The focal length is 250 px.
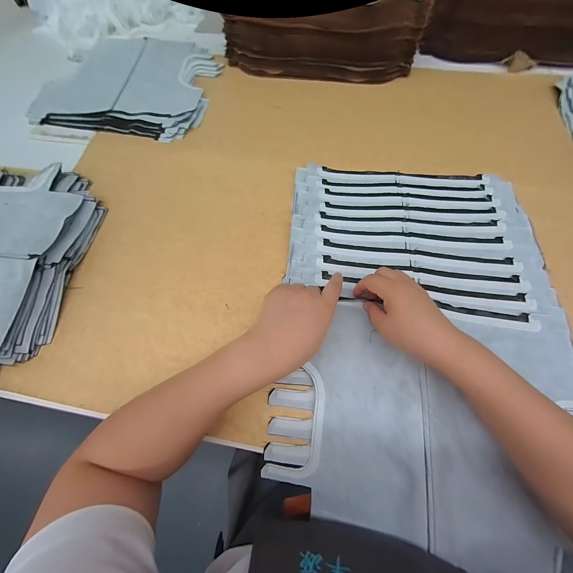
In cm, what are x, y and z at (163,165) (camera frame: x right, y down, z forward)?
(-23.5, -23.1, 47.5)

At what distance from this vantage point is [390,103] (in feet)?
1.834

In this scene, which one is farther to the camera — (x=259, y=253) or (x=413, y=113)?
(x=413, y=113)

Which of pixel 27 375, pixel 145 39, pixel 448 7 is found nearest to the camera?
pixel 27 375

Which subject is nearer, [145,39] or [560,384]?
[560,384]

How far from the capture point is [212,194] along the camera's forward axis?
0.446 meters

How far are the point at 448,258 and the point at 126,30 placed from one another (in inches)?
38.03

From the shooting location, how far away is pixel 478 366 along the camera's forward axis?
238 millimetres

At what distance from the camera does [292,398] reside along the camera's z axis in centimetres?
30.5

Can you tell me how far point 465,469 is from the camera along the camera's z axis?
266 mm

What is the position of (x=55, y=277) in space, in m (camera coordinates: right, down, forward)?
(-0.336, -0.014, 0.362)

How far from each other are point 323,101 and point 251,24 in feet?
0.668

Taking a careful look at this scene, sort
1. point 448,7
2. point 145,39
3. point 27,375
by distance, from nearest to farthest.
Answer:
point 27,375, point 448,7, point 145,39

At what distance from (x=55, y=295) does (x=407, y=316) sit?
0.472 meters

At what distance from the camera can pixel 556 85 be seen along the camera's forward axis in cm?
51.6

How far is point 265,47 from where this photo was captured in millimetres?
529

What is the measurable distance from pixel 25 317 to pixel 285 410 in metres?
0.365

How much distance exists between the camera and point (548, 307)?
32.9 centimetres

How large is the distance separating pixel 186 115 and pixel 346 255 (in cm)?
44.8

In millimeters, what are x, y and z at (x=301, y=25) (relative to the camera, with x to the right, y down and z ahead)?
(29, -509, 483)

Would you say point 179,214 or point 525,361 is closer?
point 525,361

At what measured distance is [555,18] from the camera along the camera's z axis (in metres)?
0.494

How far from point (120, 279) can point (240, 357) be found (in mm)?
257
